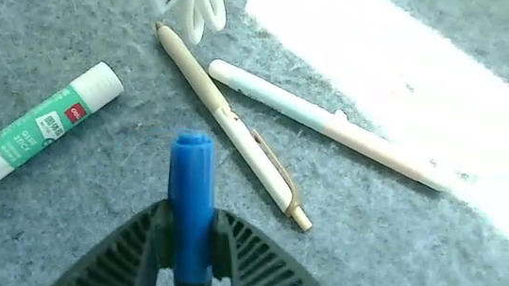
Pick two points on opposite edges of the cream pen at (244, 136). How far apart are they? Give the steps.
Physical span ≈ 13.9 cm
Edges: (162, 24), (310, 227)
Span in pixels = sqrt((310 - 162)^2 + (227 - 24)^2) = 251 px
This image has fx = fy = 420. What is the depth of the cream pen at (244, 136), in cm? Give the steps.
Depth = focal length * physical span / span in pixels = 420 * 13.9 / 251 = 23.3 cm
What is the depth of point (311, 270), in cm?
20.4
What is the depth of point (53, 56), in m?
0.245
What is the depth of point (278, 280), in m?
0.095
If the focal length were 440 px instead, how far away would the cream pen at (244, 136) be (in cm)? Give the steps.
Depth = focal length * physical span / span in pixels = 440 * 13.9 / 251 = 24.4 cm
